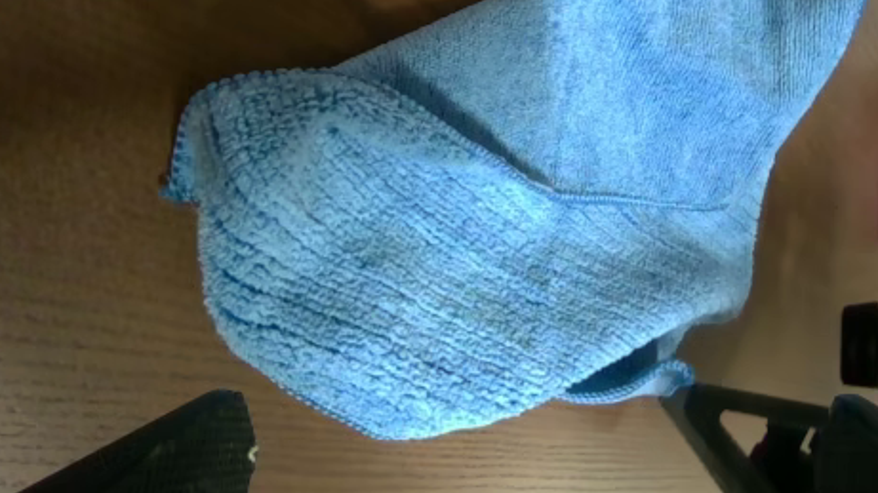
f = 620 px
Can you tell how far the blue cloth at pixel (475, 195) is from the camera in cm? 19.8
State whether the blue cloth appears left or right of the gripper. left
